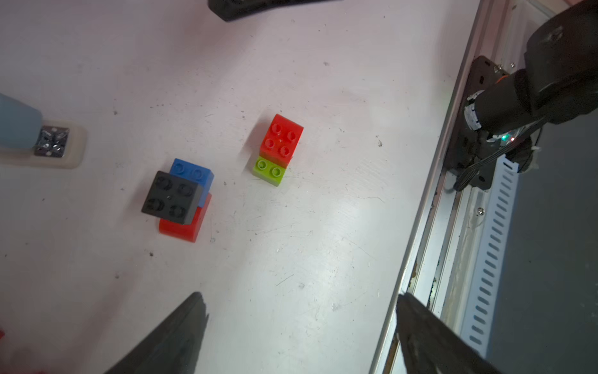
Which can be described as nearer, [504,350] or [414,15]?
[504,350]

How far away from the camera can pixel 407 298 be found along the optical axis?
0.089m

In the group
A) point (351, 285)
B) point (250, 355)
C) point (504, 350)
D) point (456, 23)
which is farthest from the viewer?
point (456, 23)

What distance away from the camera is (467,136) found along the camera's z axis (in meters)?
0.300

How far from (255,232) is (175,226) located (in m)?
0.075

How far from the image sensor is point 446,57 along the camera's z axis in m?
0.335

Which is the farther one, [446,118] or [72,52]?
[446,118]

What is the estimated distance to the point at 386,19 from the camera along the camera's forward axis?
12.66 inches

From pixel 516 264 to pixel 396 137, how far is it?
0.224 meters

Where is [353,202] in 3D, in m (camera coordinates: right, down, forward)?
(0.064, 0.017, 0.257)

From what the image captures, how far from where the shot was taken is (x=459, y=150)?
293 millimetres

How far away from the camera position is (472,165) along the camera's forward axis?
28.6 centimetres

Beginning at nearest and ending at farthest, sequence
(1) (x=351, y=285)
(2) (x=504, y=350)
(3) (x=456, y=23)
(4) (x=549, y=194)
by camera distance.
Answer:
1. (1) (x=351, y=285)
2. (2) (x=504, y=350)
3. (4) (x=549, y=194)
4. (3) (x=456, y=23)

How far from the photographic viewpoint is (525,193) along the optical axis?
314mm

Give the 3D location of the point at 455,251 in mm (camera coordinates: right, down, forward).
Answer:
(197, 75, 273)

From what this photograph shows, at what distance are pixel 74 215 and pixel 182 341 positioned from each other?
0.201 metres

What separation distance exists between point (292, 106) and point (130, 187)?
18.9 cm

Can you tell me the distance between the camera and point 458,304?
260mm

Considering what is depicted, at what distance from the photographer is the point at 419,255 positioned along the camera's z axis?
26.3cm

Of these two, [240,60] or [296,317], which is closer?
[296,317]

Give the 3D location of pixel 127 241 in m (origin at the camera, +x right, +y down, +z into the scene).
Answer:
(-0.160, 0.047, 0.200)

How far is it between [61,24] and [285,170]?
0.273m

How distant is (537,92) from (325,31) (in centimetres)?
24.7
